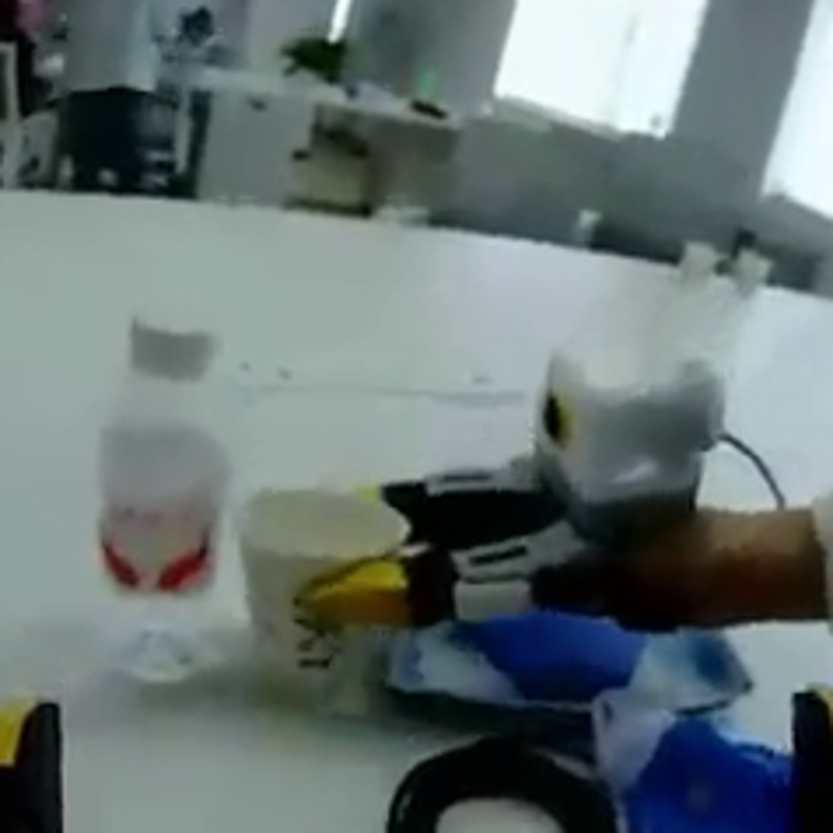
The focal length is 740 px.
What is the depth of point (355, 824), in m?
0.28
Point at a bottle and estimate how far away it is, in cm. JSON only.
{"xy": [162, 463], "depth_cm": 26.9}
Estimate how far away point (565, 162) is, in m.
2.44
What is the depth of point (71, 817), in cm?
24.2
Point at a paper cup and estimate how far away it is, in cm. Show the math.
Position in the image: (295, 533)
Edge pixels: (256, 641), (339, 496)
Size in the image = √((339 - 256)² + (641 - 496)²) = 167 px
True size ≈ 8.0 cm
Depth = focal length × true size / size in the image = 740 × 8.0 / 167 = 35.4 cm
